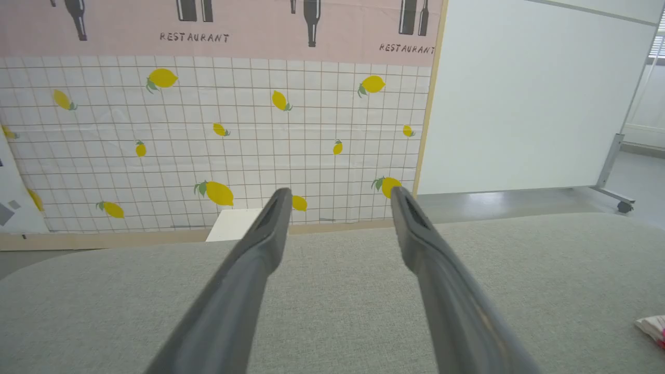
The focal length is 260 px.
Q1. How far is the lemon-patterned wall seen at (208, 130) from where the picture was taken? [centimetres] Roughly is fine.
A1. 73 cm

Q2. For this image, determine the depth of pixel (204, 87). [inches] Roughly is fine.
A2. 27 in

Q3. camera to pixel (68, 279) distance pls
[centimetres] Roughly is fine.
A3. 28 cm

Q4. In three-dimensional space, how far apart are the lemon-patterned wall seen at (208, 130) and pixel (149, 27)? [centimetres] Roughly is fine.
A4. 28 cm

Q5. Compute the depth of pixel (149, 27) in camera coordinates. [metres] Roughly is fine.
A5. 0.62 m

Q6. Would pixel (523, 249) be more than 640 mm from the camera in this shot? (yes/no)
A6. no

